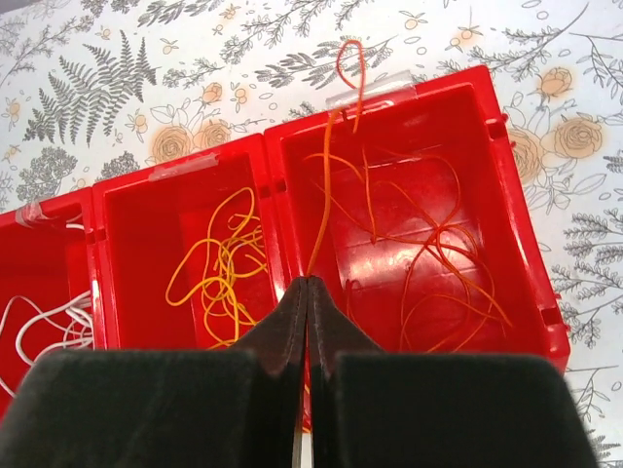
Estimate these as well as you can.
The point at (575, 201) is further than the point at (51, 387) by how much?
204 millimeters

The point at (436, 19) — depth?
271 millimeters

Between the point at (303, 192) and the point at (336, 262), which is nearer the lens?
the point at (303, 192)

In this picture, how far from the camera is the point at (384, 273)?
262 millimeters

Looking at this photo, what's the depth of the point at (369, 170)?
271 millimeters

Calculate the distance from the point at (384, 273) to the point at (369, 170).
73 millimeters

